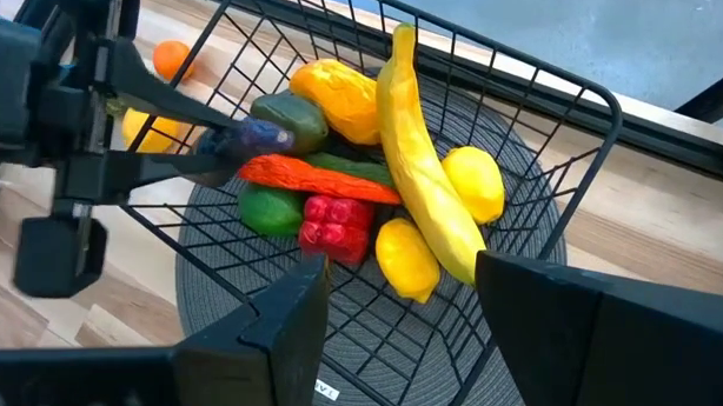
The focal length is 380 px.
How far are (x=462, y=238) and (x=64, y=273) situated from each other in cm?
23.9

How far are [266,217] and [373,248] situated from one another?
101 mm

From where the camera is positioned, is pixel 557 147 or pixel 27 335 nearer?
pixel 557 147

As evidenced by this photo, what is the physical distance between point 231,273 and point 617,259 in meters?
0.35

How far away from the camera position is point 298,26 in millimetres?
418

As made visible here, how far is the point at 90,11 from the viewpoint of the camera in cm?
21.6

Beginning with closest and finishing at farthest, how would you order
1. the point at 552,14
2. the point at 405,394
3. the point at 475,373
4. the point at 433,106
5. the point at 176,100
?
the point at 475,373 → the point at 176,100 → the point at 405,394 → the point at 433,106 → the point at 552,14

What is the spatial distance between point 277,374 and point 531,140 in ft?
1.11

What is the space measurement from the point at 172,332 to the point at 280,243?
0.14 m

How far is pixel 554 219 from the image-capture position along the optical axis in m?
0.33

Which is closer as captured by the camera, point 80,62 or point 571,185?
point 80,62

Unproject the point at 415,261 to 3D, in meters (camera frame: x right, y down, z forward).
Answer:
(0.043, 0.047, 0.304)

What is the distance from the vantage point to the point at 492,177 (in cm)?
30.3

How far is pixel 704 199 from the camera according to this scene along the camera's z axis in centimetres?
30.9

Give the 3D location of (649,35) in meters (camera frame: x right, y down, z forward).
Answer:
(0.751, -0.436, 0.970)

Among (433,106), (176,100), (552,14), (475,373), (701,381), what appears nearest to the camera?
(701,381)

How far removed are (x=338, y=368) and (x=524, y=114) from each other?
0.900 ft

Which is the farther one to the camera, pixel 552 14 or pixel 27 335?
pixel 552 14

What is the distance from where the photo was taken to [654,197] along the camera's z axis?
316 mm

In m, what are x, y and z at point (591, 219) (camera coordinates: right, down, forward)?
(0.199, 0.014, 0.324)

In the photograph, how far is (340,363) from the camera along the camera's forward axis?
13.66 inches

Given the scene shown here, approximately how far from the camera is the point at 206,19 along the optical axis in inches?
17.78

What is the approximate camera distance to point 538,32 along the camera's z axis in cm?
102.6
